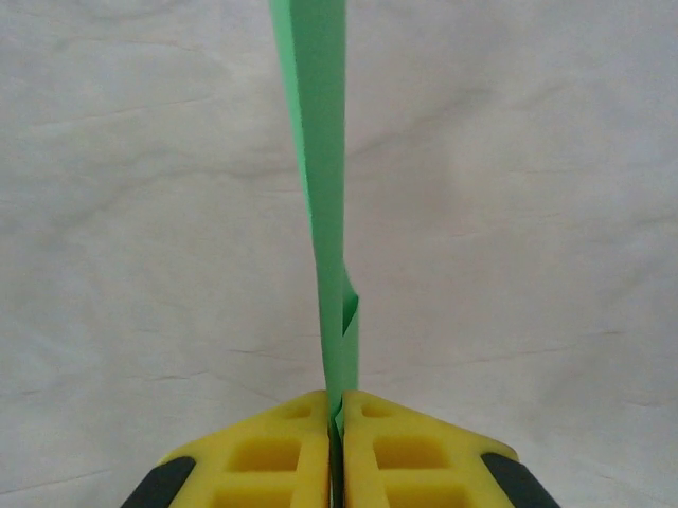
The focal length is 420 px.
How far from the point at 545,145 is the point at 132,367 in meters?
0.300

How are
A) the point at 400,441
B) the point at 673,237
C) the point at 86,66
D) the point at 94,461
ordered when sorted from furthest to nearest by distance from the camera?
the point at 673,237, the point at 86,66, the point at 94,461, the point at 400,441

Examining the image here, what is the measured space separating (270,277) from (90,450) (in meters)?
0.136

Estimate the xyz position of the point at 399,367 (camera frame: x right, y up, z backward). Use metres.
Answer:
(0.041, -0.069, -0.254)

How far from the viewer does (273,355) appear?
245mm

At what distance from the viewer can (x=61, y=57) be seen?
249 millimetres

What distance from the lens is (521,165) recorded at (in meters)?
0.282

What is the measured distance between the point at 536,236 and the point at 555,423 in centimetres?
12.2

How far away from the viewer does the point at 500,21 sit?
293mm

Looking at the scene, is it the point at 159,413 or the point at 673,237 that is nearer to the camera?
the point at 159,413

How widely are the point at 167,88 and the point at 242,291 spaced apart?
0.441 ft

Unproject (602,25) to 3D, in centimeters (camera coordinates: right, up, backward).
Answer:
(19.8, 16.9, -30.3)

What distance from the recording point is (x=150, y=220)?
24.5cm

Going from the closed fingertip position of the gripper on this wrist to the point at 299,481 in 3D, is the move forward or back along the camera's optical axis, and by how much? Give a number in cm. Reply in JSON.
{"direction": "back", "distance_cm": 3.5}

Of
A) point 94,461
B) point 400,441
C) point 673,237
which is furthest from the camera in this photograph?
point 673,237

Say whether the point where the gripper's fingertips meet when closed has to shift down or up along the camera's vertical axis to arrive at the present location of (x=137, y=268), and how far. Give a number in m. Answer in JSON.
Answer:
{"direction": "up", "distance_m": 0.028}

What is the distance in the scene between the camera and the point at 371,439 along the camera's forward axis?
68 mm

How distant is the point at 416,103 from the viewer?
0.277m

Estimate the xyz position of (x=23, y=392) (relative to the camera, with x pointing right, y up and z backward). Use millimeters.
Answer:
(-169, -75, -225)

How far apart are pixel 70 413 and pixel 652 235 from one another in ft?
1.273

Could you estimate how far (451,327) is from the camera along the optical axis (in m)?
0.262

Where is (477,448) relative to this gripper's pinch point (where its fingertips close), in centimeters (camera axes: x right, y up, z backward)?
(2.2, 0.5, 2.8)

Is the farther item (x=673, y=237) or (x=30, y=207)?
(x=673, y=237)

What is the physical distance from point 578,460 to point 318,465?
0.904 ft

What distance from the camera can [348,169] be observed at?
264mm

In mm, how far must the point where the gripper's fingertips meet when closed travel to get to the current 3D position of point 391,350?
168

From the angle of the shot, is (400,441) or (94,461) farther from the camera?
(94,461)
